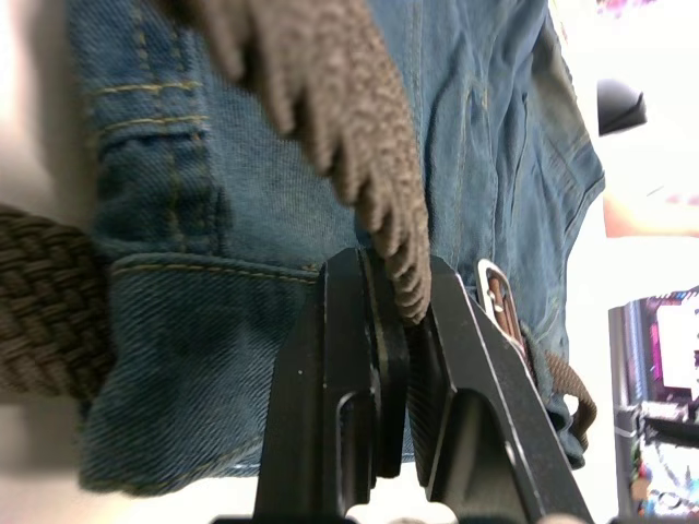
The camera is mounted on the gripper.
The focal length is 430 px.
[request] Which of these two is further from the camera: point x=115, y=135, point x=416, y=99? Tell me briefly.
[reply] Point x=416, y=99, I'd say.
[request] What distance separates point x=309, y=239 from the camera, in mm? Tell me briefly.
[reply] I'd say 121 mm.
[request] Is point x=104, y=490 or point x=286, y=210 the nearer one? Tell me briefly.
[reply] Point x=104, y=490, I think.
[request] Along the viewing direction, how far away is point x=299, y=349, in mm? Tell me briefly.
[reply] Estimated at 64 mm.
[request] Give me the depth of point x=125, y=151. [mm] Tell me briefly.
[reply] I'd say 84 mm.
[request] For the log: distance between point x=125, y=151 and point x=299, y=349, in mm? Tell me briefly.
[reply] Just about 54 mm.
